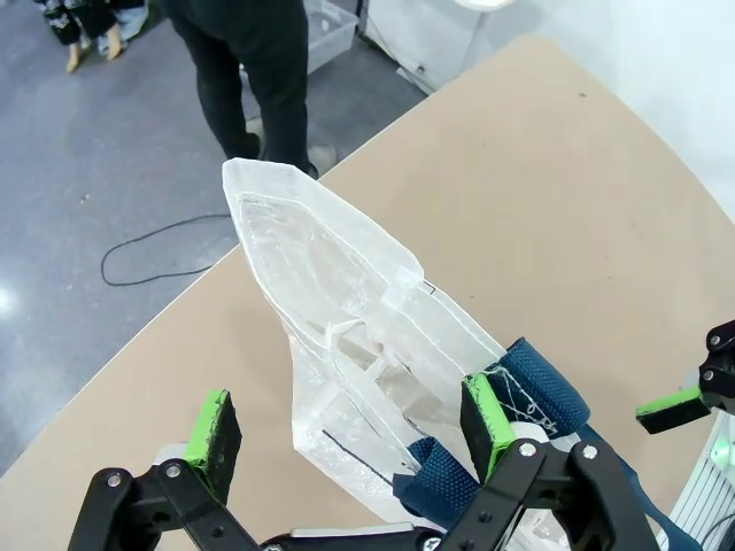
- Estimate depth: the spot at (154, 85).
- 152 cm
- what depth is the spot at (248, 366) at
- 38 cm
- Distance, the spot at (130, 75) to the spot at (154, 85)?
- 19 cm
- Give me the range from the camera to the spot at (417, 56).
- 162 cm
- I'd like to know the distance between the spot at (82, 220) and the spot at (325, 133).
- 104 cm
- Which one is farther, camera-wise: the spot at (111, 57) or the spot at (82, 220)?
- the spot at (111, 57)
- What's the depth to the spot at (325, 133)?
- 158 cm
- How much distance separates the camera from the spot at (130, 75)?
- 153 cm
